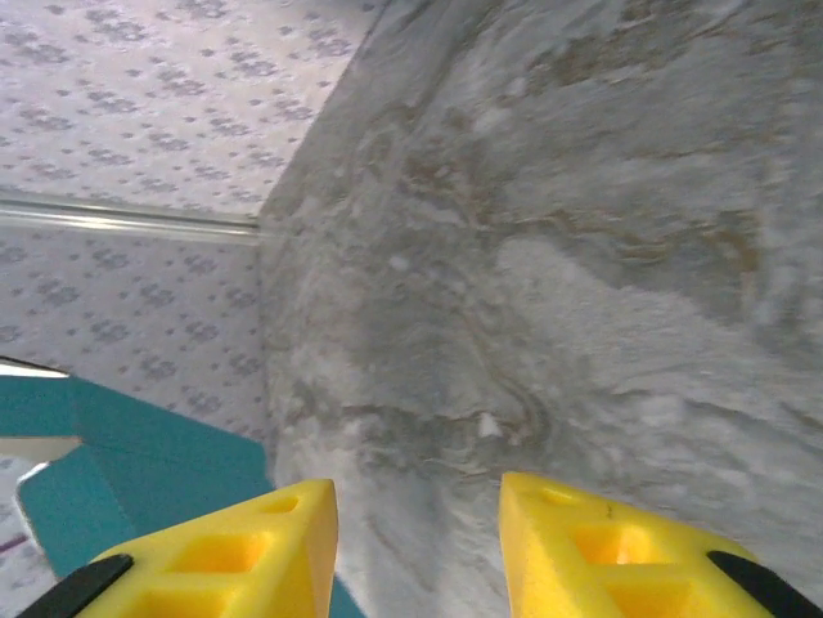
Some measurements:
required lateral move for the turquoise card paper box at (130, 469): left
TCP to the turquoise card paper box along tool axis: 3.6 inches
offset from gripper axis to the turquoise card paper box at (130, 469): 4.7 inches to the left and 3.1 inches down
